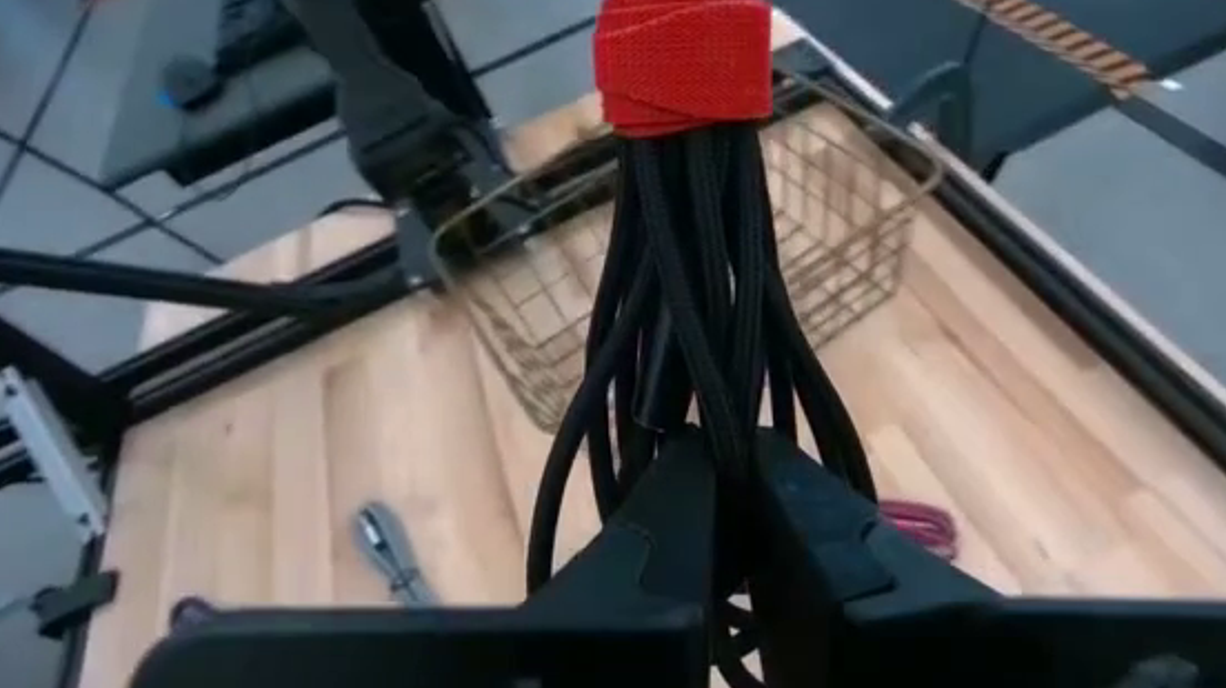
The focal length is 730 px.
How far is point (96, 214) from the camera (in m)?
2.701
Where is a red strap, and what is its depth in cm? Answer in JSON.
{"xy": [682, 25], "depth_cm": 9.5}
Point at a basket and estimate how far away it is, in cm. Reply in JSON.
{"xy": [847, 194], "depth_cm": 60.3}
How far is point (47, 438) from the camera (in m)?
0.585
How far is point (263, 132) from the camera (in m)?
0.861
